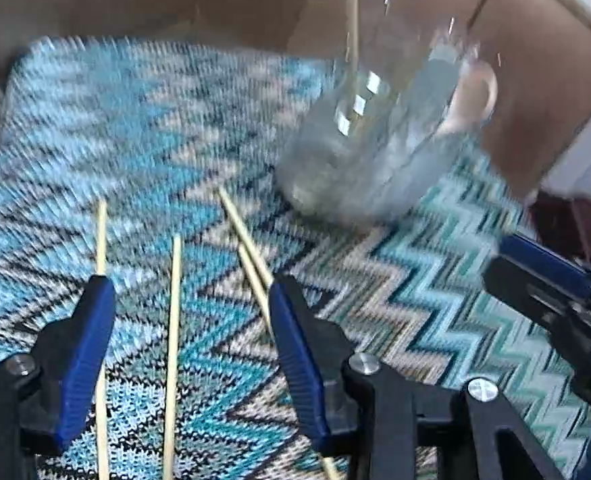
Q1. I need to know if the spot at pixel (146,231) is closer than 14 cm to the camera. (Y/N)
A1. N

Q2. what depth is the blue zigzag mat at (436,303) at
Give it in centimetres. Round it. Leave out the unit.
A2. 35

Q3. Let me know the depth of the spot at pixel (317,375). Give it in centimetres. Round it. Leave out the unit.
A3. 8

Q4. Distance of the spot at pixel (293,20) from the lens (centimetres)? Round it. Leave out the unit.
A4. 108

Q5. How far does the spot at pixel (323,156) sit from the blue zigzag mat at (436,303) (centimetres)? Round it. Leave out the unit.
A5. 16

